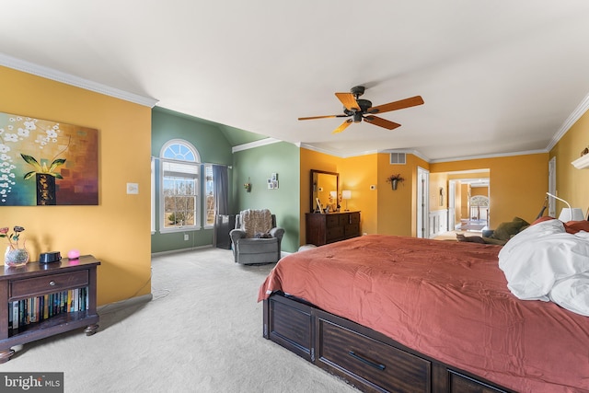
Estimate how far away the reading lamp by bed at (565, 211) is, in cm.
238.1
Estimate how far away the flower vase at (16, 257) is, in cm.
215.2
